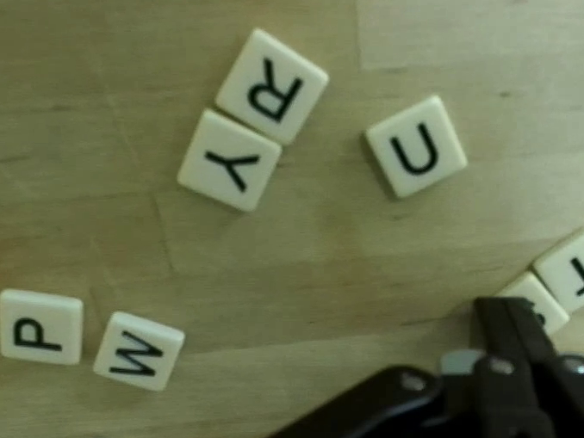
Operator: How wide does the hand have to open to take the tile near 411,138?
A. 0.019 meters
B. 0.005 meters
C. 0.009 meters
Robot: A.
